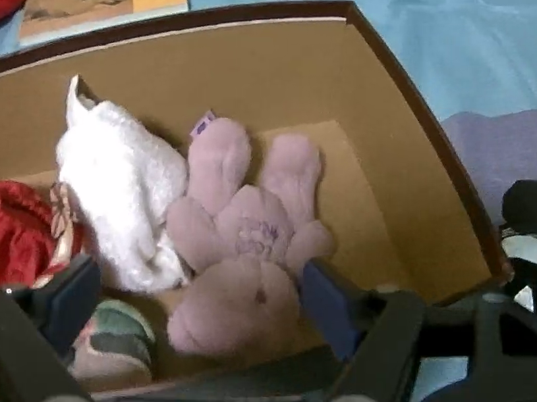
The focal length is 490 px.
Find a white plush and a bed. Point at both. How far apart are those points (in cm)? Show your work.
White plush: at (123, 190), depth ≈ 26.3 cm
Bed: at (526, 52), depth ≈ 40.1 cm
Gap across the image ≈ 37.4 cm
Depth gap = 40.1 - 26.3 = 13.8 cm
Distance = √(gap across the image² + depth gap²) = √(37.4² + 13.8²) = 39.9 cm
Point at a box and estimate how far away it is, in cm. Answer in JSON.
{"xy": [414, 104], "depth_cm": 24.1}
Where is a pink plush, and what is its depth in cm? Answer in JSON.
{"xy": [243, 236], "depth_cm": 26.4}
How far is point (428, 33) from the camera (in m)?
0.424
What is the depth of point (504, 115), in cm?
35.7
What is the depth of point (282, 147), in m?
0.313
